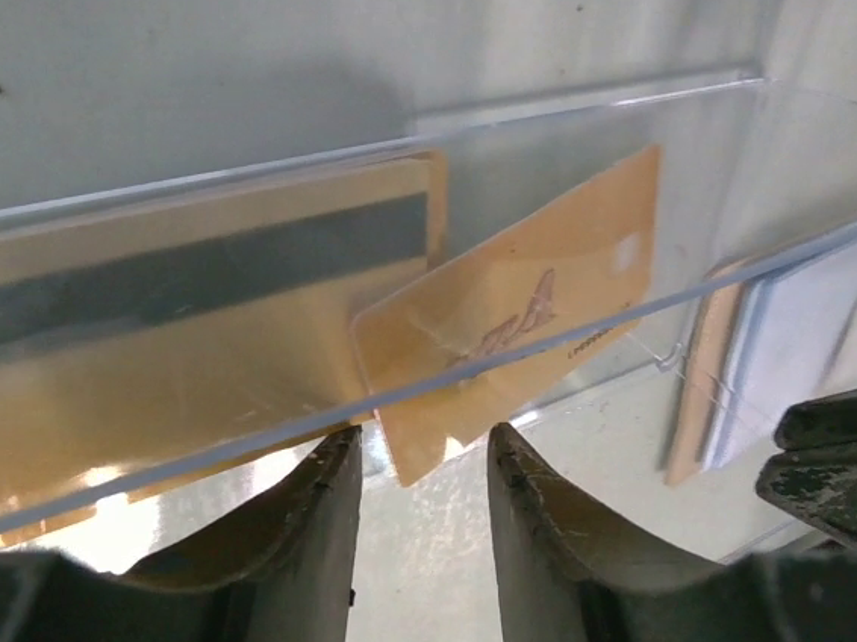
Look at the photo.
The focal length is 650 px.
Determine if the end effector, advanced 2 cm along its pointing direction, would still be short of the orange-yellow credit card at (554, 273).
yes
In this wrist-cam shot, is the orange-yellow credit card at (554, 273) on the left or the right side of the fingers?
Measured against the claw, the orange-yellow credit card at (554, 273) lies right.
